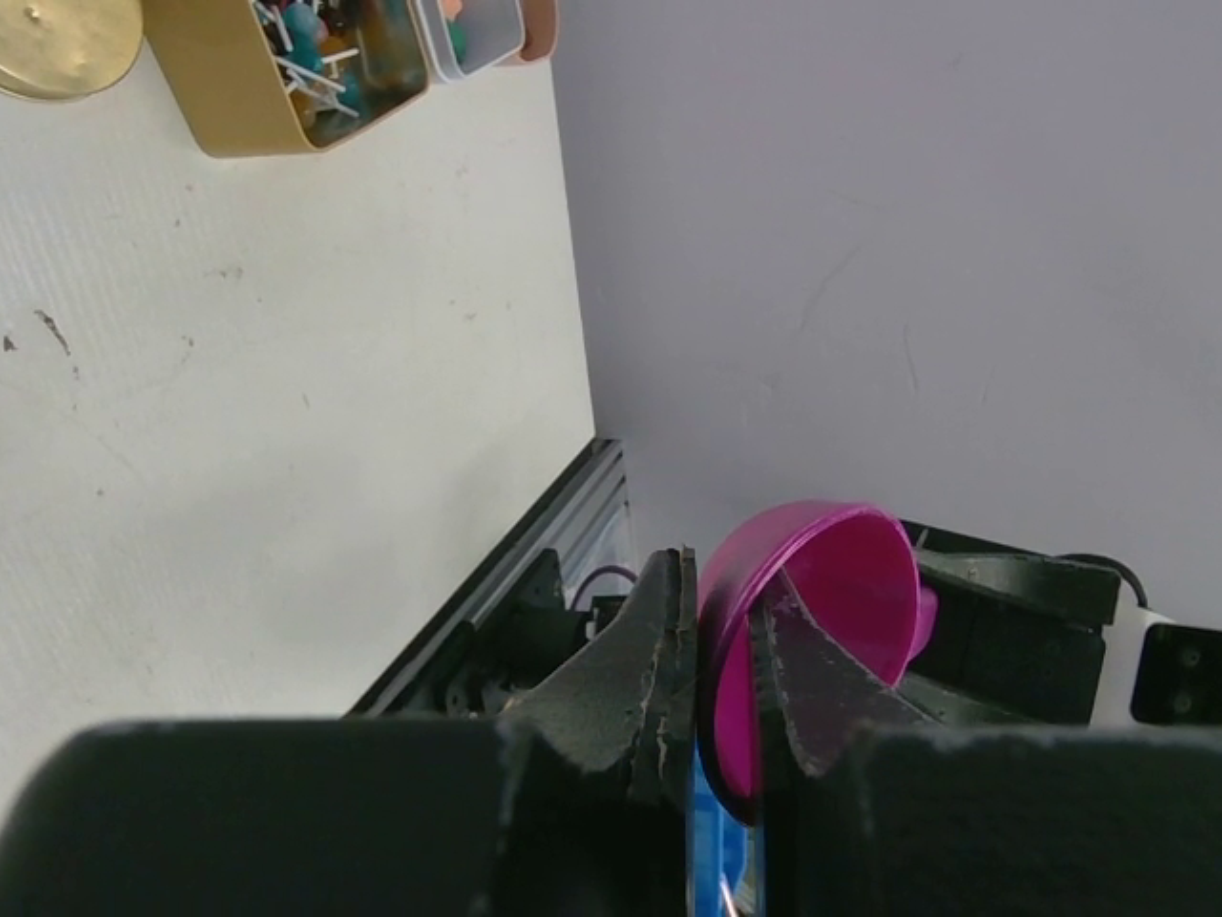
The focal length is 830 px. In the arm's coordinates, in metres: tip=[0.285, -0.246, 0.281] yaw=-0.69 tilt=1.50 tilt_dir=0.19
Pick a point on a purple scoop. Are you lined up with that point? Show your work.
Purple scoop: pixel (875, 602)
Where the gripper would land if lowered straight down: (728, 570)
Gap right in the picture ≈ 0.009 m
Gap up in the picture ≈ -0.007 m
Picture right, in the arm's axes = (cos(yaw), sin(yaw)) = (cos(-0.69), sin(-0.69)) = (0.771, -0.637)
Picture up, in the arm's axes = (-sin(yaw), cos(yaw)) = (0.637, 0.771)
Move = gap right × picture right + gap up × picture up = 0.009 × (0.771, -0.637) + (-0.007) × (0.637, 0.771) = (0.002, -0.011) m
Target = tip + move = (0.285, -0.246) + (0.002, -0.011) = (0.287, -0.257) m
Distance to move = √(0.002² + (-0.011)²) = 0.011 m
Lined up (within 0.02 m)? 0.011 < 0.02, so yes
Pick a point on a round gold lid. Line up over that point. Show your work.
Round gold lid: pixel (48, 48)
Where the gripper would land if lowered straight down: (728, 570)
Gap right in the picture ≈ 0.089 m, ignoring height (the point only appears left of the landing spot because of the viewpoint)
Gap up in the picture ≈ 0.155 m
Picture right, in the arm's axes = (cos(yaw), sin(yaw)) = (cos(-0.69), sin(-0.69)) = (0.771, -0.637)
Picture up, in the arm's axes = (-sin(yaw), cos(yaw)) = (0.637, 0.771)
Move = gap right × picture right + gap up × picture up = 0.089 × (0.771, -0.637) + 0.155 × (0.637, 0.771) = (0.167, 0.063) m
Target = tip + move = (0.285, -0.246) + (0.167, 0.063) = (0.452, -0.183) m
Distance to move = √(0.167² + 0.063²) = 0.178 m
Lined up before moving (within 0.02 m)? 0.178 ≥ 0.02, so no
